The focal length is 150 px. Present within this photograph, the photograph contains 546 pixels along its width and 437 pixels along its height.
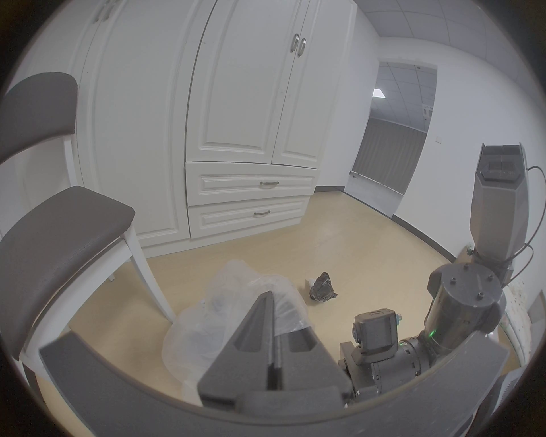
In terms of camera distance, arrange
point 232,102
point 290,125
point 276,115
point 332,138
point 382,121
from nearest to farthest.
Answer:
point 232,102
point 276,115
point 290,125
point 332,138
point 382,121

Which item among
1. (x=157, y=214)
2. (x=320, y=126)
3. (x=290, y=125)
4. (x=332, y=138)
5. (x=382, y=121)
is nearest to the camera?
(x=157, y=214)

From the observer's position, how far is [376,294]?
65.0cm

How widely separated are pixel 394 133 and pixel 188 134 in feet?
22.806

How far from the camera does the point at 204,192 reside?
578 millimetres

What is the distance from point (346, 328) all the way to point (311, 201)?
4.419 feet

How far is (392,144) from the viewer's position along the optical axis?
14.249 ft

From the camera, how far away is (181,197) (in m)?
0.541

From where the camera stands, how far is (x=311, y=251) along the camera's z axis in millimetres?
892

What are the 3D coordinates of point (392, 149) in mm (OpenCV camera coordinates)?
(4678, -2723, 4387)

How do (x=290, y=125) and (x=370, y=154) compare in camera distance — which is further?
(x=370, y=154)

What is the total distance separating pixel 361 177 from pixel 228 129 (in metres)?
5.936

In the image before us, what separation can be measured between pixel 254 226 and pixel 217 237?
0.759 ft

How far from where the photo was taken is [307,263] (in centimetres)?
79.9

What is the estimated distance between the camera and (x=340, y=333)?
0.464m

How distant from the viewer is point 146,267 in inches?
10.03

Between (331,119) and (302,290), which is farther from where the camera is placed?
(331,119)

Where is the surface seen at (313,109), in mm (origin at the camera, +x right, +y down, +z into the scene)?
(218, -584, 659)

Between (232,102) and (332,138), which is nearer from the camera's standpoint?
(232,102)

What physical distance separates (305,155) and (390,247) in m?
1.124

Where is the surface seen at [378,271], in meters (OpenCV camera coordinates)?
(0.710, 0.351, 0.818)

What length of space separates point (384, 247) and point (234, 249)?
1.229 meters

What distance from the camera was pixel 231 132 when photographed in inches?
20.51
